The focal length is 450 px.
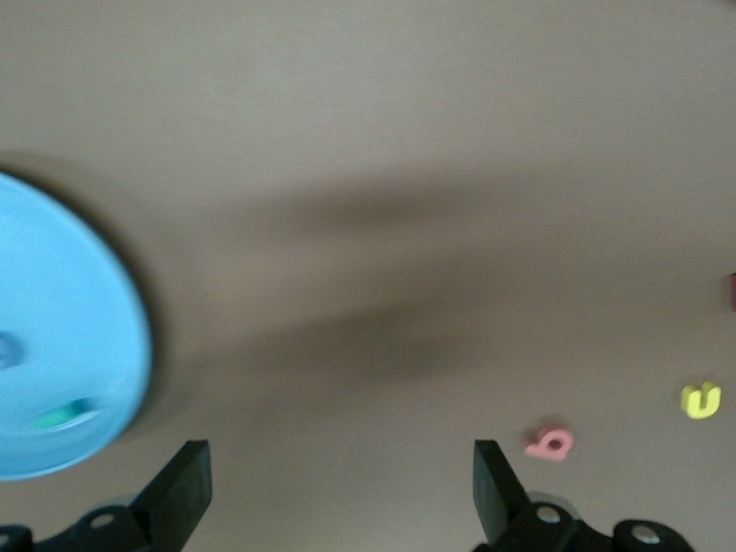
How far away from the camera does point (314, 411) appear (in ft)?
1.007

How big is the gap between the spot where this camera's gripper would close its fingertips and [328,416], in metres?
0.149

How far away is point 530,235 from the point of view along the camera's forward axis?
278mm

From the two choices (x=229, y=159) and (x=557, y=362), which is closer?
(x=229, y=159)

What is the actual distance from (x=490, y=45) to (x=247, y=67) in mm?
133

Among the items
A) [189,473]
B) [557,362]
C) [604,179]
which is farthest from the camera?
[557,362]

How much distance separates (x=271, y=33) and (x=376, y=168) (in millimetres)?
90

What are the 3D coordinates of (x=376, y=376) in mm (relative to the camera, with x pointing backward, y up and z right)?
(-302, -65, 3)

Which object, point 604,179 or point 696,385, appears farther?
point 696,385

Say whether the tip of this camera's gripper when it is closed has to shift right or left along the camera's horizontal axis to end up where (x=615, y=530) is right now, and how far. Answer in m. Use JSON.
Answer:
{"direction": "right", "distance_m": 0.066}

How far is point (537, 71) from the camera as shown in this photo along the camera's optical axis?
9.80 inches

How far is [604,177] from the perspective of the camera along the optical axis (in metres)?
0.270

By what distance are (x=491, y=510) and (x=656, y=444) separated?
283mm

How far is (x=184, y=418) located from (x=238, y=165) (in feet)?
0.573

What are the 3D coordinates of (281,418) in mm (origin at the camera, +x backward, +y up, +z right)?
(-307, -94, -62)

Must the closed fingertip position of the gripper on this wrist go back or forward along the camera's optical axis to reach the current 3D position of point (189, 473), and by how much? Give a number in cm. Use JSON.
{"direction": "back", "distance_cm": 3.2}

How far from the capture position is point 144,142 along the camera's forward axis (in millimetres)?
248

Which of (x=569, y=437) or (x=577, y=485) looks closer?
(x=569, y=437)

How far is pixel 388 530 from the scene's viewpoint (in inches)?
13.53

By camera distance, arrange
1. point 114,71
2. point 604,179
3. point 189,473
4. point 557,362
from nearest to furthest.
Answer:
point 189,473 → point 114,71 → point 604,179 → point 557,362

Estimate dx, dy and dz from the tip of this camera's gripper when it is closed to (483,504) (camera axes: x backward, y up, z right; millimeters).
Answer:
(29, -6, 45)

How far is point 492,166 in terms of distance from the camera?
0.865 ft

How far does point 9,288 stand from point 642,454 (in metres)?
0.448

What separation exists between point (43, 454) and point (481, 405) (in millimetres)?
291

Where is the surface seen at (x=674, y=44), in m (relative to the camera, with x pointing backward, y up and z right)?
(-0.249, 0.133, 0.171)

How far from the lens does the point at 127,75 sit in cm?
23.7

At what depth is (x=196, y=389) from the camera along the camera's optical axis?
29.6cm
